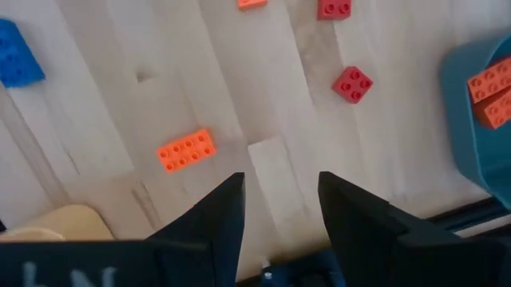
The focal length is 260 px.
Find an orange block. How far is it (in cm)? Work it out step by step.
Position in the image: (188, 150)
Opposite edges: (161, 162), (212, 140)
Size in pixels = √((212 - 161)² + (162 - 140)²) = 56 px
Real size ≈ 6.5 cm
Distance from the camera = focal length · real size / size in pixels = 260 · 6.5 / 56 = 30.2 cm
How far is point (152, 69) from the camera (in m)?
0.30
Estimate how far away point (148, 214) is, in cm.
34.1
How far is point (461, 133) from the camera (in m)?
0.31
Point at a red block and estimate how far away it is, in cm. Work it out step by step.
Position in the image: (352, 84)
Opposite edges: (341, 75), (364, 94)
Size in pixels = √((364 - 341)² + (94 - 75)²) = 30 px
Real size ≈ 3.5 cm
Distance from the camera = focal length · real size / size in pixels = 260 · 3.5 / 30 = 30.3 cm
